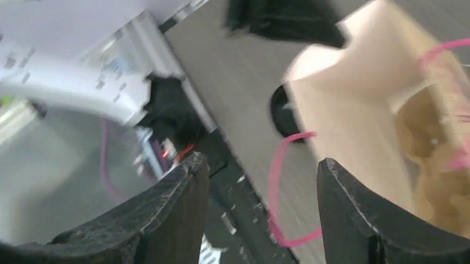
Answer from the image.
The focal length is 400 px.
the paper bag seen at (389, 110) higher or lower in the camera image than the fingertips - higher
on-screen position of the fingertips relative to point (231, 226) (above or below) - above
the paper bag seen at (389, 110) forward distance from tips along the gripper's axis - 263 mm
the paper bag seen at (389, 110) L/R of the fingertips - right
